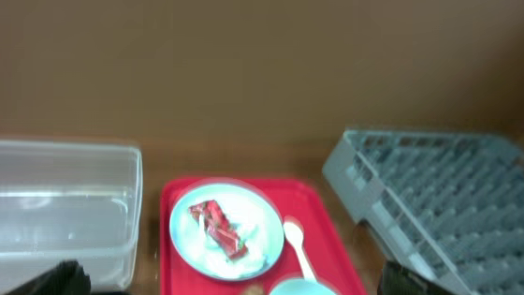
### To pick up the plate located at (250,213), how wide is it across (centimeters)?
18.2 cm

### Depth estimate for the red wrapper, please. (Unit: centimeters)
46.7 cm

